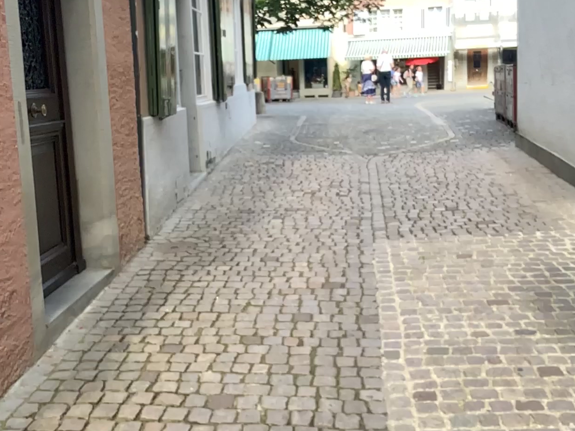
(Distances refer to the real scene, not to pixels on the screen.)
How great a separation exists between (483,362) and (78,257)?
2348 mm

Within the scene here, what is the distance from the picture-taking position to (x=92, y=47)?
4.30 meters

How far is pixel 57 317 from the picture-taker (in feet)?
12.2

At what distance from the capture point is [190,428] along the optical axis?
2.77m

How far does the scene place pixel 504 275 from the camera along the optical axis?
425cm

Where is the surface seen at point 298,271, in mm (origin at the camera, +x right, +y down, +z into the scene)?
(66, 335, 4541)

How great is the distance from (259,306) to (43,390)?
1.25 meters

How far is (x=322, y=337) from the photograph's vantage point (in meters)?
3.55

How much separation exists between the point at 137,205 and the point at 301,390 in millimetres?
2338

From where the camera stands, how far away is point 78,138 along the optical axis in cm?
426

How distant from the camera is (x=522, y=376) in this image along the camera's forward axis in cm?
304

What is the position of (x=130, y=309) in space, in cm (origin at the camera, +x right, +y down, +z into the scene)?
(-82, 49, 395)

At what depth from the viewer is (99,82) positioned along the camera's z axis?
4369 mm

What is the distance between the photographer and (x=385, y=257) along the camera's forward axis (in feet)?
15.5

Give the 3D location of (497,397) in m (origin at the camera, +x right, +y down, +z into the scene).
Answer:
(0.80, 0.69, 2.90)
